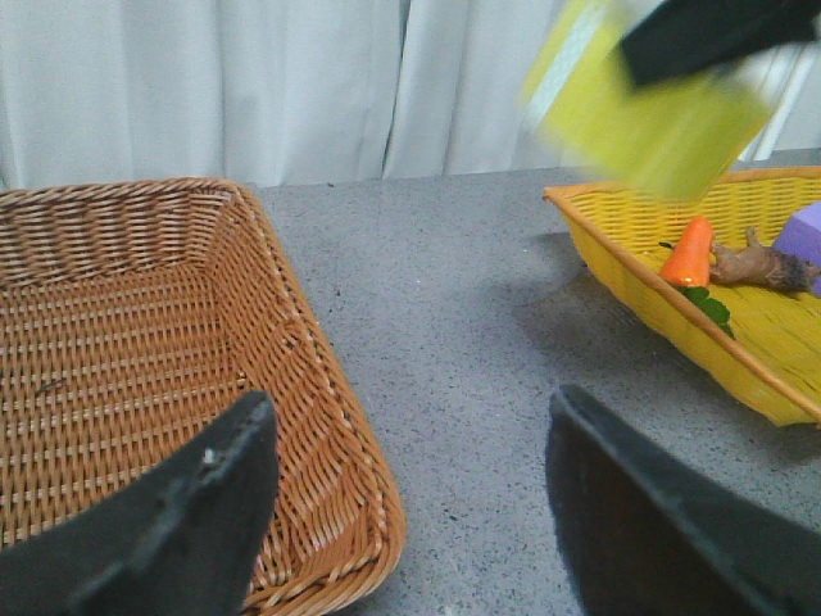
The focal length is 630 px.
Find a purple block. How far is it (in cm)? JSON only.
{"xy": [799, 238], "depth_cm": 58.3}
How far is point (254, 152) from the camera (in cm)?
61.1
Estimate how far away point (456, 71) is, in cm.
63.6
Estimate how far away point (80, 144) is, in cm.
53.4
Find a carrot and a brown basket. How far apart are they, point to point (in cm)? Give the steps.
Carrot: pixel (685, 268), depth: about 51.8 cm
Brown basket: pixel (152, 300), depth: about 42.9 cm
Offset across the image: about 39.9 cm
Depth offset = 51.8 - 42.9 = 8.9 cm
Straight-line distance = sqrt(offset across the image^2 + depth offset^2) = sqrt(39.9^2 + 8.9^2) = 40.9 cm
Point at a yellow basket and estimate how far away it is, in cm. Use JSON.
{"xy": [765, 379], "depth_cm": 38.3}
